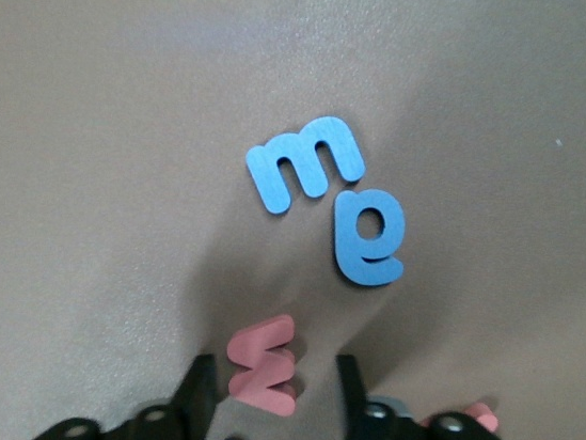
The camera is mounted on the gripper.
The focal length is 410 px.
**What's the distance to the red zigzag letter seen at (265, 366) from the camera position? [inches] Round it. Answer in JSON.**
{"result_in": 6}

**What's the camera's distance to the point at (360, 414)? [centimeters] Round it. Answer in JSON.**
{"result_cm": 11}

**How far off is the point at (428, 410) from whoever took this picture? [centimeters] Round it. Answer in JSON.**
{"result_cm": 16}

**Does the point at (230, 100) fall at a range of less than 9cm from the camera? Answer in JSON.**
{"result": false}

